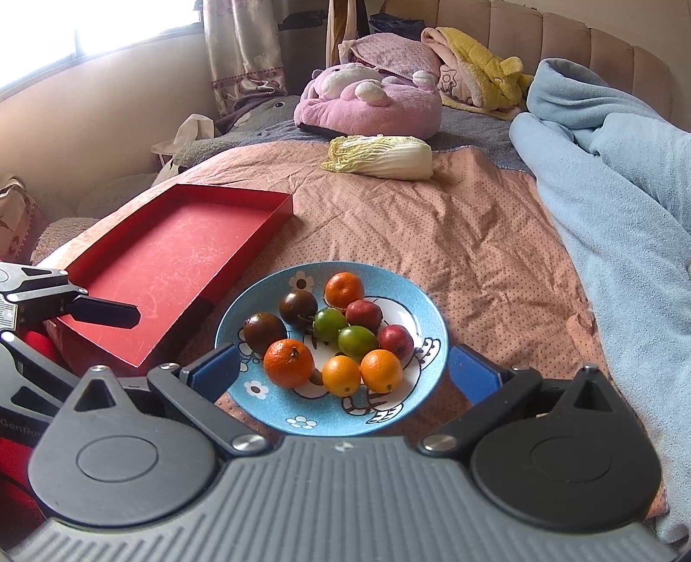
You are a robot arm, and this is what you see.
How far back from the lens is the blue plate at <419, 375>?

Approx. 25.2 centimeters

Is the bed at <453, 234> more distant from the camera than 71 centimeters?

No

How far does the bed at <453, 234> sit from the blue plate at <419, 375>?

Approx. 23.3 centimeters

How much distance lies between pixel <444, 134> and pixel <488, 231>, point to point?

Approx. 46.1 centimeters

